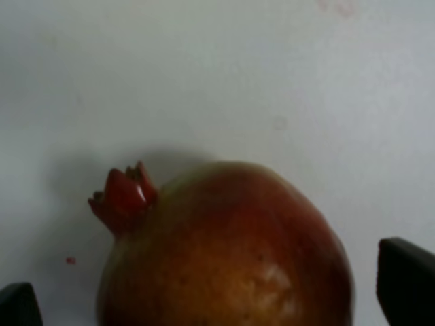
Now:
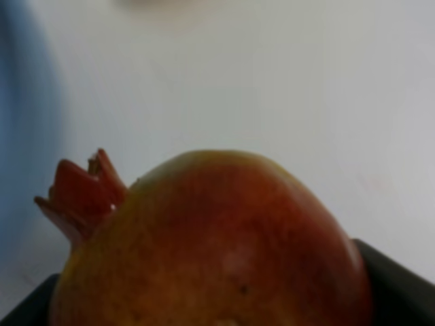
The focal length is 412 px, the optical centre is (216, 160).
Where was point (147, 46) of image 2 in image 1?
out of view
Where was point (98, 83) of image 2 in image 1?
out of view
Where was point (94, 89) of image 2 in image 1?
out of view
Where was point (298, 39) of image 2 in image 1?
out of view
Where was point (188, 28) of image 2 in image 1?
out of view
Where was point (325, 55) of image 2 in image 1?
out of view
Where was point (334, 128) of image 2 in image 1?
out of view
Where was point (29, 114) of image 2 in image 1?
out of view
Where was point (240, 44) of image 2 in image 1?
out of view
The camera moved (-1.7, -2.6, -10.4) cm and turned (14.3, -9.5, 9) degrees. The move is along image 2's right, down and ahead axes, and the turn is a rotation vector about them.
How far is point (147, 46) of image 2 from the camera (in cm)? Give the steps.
In image 1: out of view, so can't triangulate
Estimated depth ≈ 20.0 cm
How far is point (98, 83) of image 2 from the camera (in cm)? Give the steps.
In image 1: out of view, so can't triangulate
Estimated depth ≈ 19.9 cm
